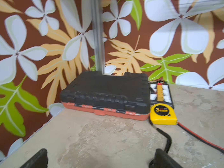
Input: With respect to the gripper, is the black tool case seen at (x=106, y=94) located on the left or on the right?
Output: Right
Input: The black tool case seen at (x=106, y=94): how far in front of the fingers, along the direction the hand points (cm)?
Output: 21.0 centimetres
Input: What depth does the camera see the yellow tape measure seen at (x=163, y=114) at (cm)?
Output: 27.2 centimetres
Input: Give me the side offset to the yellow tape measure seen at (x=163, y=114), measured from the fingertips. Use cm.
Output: Right 16.1 centimetres
